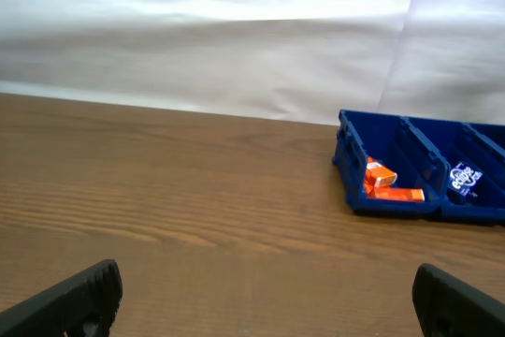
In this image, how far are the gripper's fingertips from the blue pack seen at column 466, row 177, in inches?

15.5 inches

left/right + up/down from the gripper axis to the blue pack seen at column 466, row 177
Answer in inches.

right 9.7 inches, down 4.3 inches

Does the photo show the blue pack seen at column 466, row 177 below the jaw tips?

no

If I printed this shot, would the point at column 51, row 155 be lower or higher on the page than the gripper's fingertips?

higher

